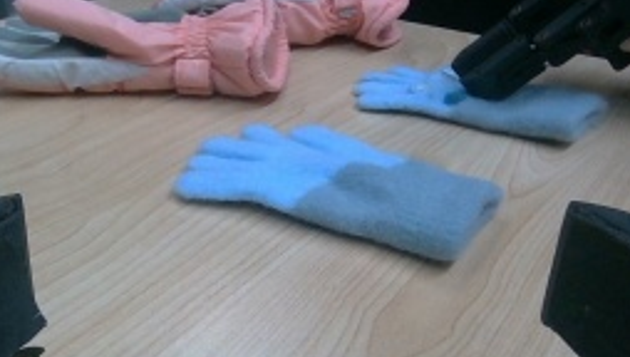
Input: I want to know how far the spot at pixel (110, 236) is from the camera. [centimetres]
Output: about 21.0 cm
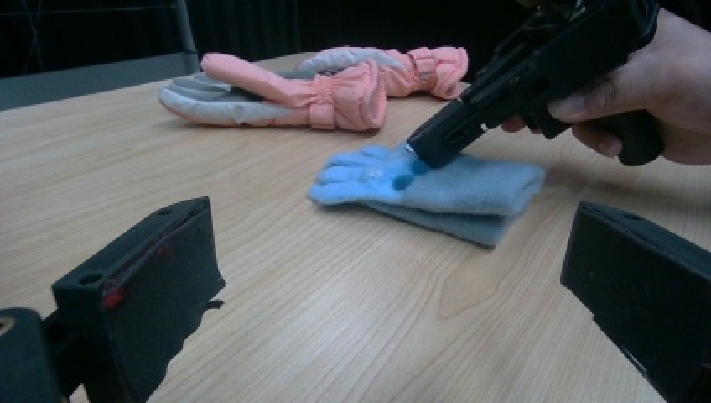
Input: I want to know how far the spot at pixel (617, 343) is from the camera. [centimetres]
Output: about 7.7 cm
